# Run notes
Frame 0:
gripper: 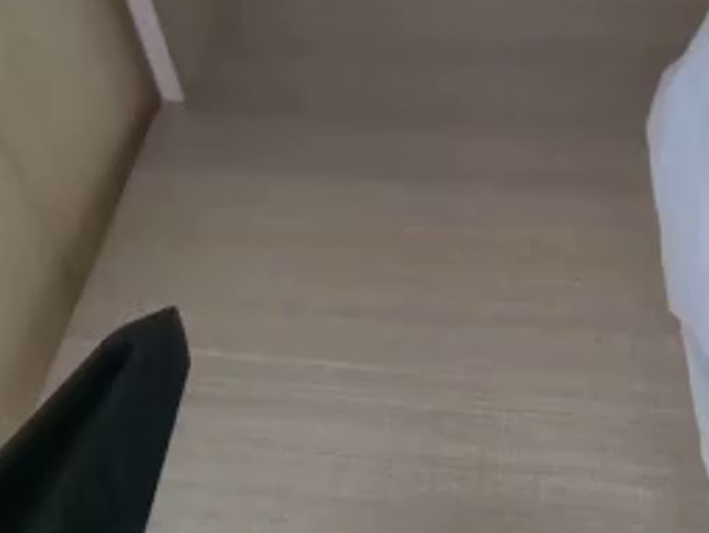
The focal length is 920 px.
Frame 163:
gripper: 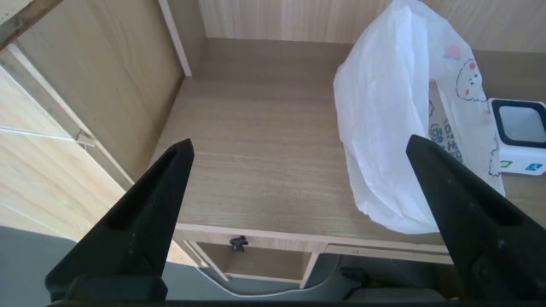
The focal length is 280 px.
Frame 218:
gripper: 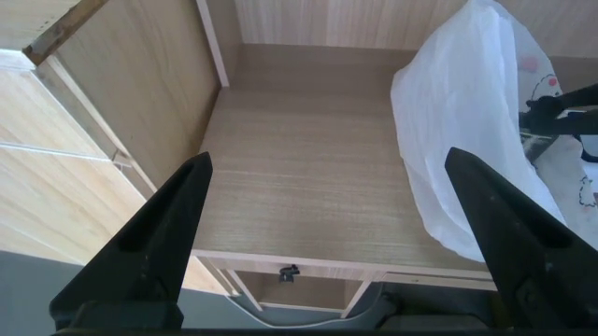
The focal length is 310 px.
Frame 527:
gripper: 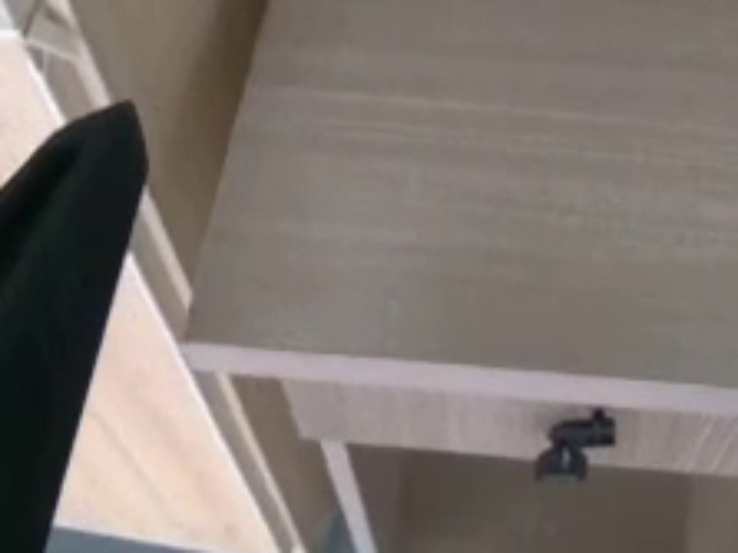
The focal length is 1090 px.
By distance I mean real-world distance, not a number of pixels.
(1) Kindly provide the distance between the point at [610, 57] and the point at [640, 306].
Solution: 13.2 centimeters
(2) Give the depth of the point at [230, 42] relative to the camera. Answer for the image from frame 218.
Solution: 58.9 centimeters
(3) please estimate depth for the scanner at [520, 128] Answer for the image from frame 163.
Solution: 45.0 centimeters
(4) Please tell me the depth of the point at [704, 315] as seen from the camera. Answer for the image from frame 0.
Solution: 43.0 centimeters
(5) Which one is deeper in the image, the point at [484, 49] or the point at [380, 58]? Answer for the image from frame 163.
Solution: the point at [484, 49]
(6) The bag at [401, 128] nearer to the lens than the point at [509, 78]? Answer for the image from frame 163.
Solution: yes
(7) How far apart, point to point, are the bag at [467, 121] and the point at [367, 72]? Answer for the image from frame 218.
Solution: 31.7 centimeters
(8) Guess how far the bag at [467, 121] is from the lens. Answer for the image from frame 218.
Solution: 34.9 centimeters
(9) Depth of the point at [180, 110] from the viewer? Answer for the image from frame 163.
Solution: 55.4 centimeters
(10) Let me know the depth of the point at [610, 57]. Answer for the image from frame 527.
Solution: 51.0 centimeters
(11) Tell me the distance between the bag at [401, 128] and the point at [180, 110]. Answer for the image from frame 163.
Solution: 39.8 centimeters
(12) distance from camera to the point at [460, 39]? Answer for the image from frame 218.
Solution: 36.3 centimeters
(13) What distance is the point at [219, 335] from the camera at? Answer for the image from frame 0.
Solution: 51.2 centimeters
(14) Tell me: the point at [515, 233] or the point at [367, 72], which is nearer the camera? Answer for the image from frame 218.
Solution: the point at [515, 233]
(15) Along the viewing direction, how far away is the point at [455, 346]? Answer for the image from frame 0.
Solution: 49.5 centimeters
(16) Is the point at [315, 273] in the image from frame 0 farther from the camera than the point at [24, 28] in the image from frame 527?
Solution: yes
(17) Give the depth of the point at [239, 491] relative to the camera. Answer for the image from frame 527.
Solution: 86.4 centimeters
